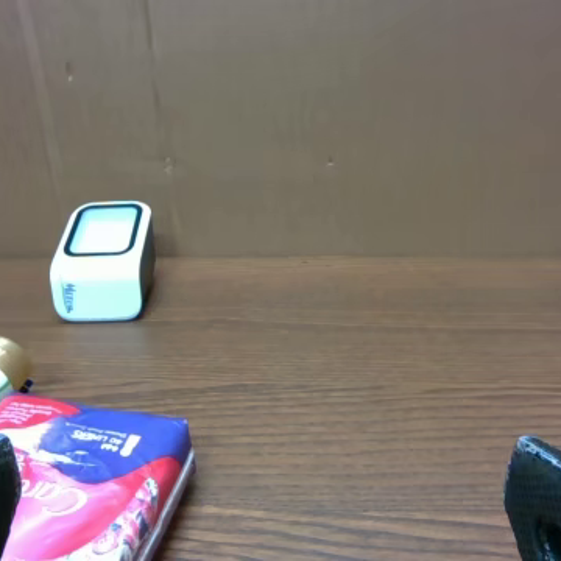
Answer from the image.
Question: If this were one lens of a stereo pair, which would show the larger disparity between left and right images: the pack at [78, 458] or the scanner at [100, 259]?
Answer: the pack

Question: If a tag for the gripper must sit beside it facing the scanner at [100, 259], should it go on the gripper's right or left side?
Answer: left

